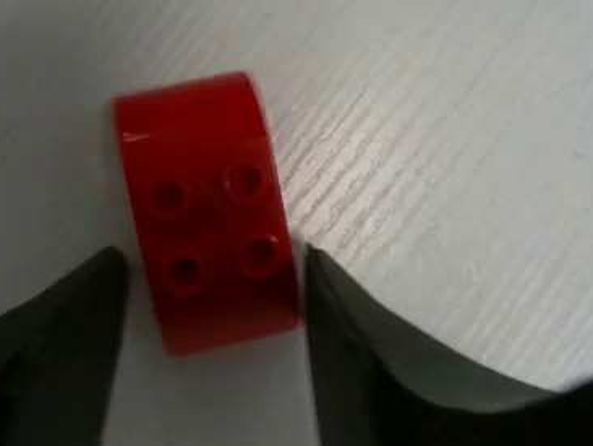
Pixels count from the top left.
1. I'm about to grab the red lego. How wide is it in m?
0.030
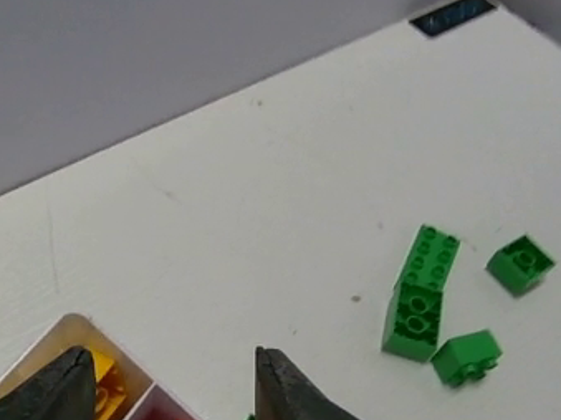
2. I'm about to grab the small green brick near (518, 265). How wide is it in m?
0.041
